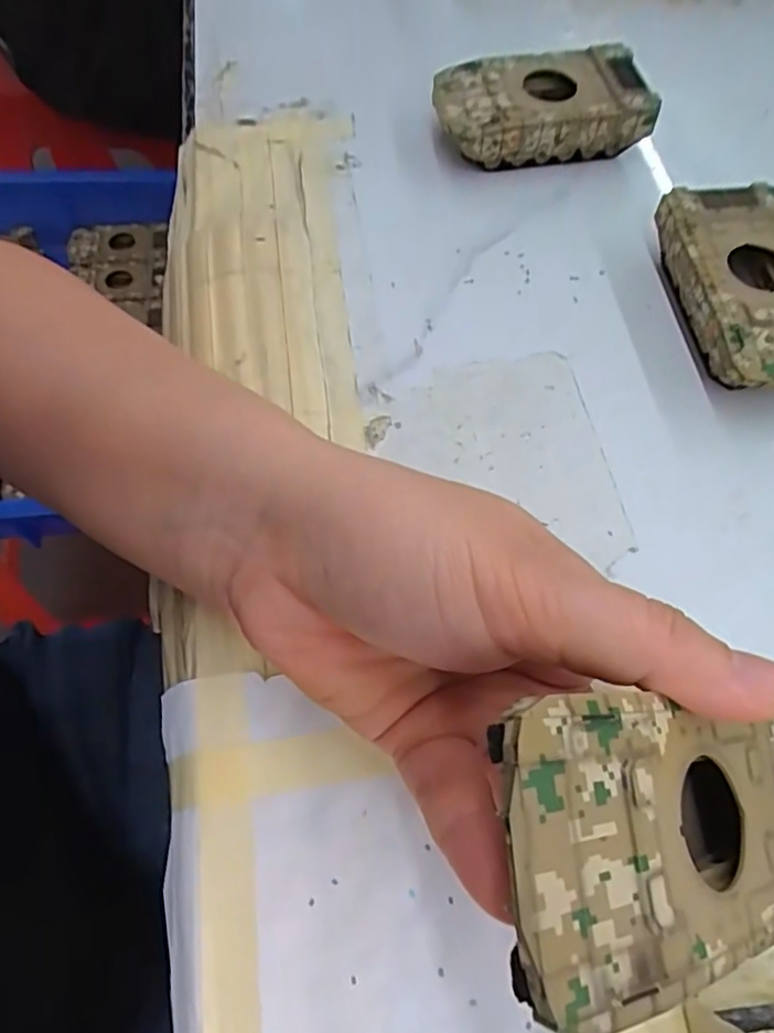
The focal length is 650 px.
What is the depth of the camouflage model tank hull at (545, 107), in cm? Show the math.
Opposite edges: (439, 122), (660, 97)
Real span ≈ 10.4 cm
Span in pixels = sqrt((660 - 439)^2 + (122 - 97)^2) = 222 px
Depth = focal length * real span / span in pixels = 650 * 10.4 / 222 = 30.5 cm
